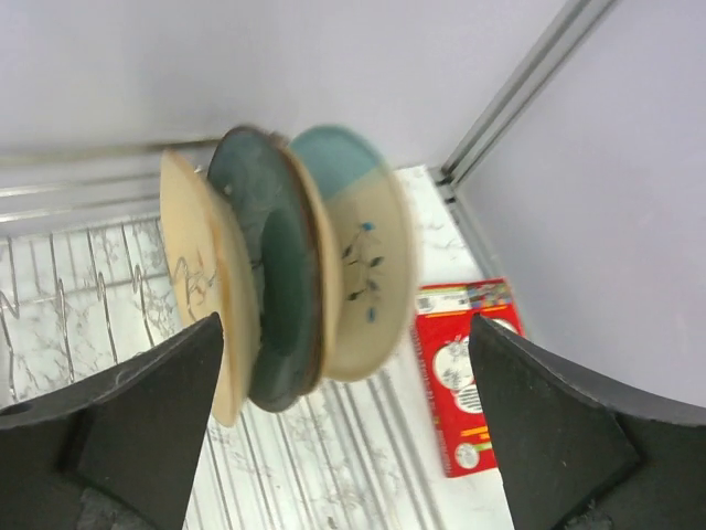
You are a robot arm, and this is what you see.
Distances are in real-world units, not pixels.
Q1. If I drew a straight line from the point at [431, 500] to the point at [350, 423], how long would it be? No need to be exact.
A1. That's roughly 11 centimetres.

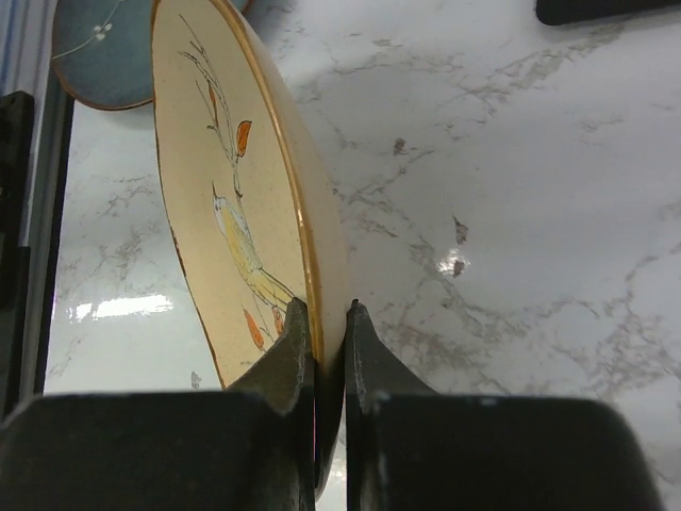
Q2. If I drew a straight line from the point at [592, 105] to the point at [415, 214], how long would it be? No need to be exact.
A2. That's roughly 10 centimetres.

